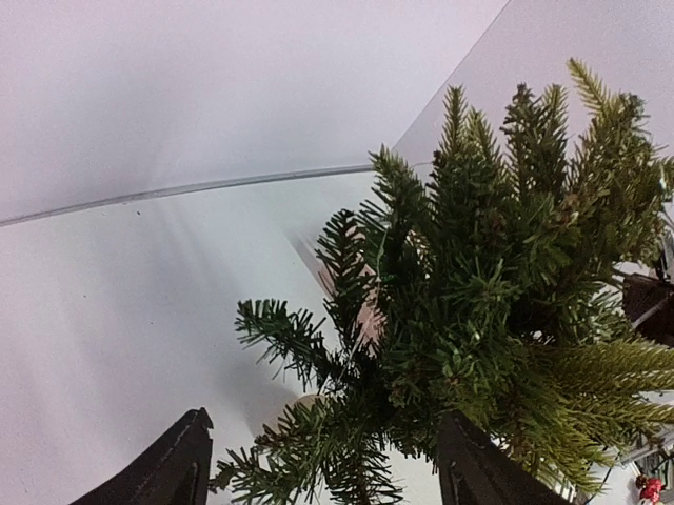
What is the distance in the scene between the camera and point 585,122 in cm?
57.4

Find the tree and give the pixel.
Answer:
(495, 285)

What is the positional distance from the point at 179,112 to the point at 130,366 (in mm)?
303

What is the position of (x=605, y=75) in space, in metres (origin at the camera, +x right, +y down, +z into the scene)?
(0.559, -0.345, 0.513)

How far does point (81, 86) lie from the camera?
0.282 m

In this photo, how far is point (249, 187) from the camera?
56.9 cm

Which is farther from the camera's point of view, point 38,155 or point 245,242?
point 245,242

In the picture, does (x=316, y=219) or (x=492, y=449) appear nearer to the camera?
(x=492, y=449)

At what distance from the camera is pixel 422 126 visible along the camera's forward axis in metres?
0.819

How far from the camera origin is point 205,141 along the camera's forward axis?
0.474m

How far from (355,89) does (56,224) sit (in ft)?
1.680

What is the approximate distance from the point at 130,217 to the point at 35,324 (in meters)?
0.187

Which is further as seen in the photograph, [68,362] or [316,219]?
[316,219]

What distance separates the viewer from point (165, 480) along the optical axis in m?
0.061

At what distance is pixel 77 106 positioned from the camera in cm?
29.5

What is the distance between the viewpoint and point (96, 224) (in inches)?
14.87

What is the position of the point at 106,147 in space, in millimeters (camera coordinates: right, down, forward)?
(-266, -119, 365)

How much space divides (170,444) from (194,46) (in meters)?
0.396
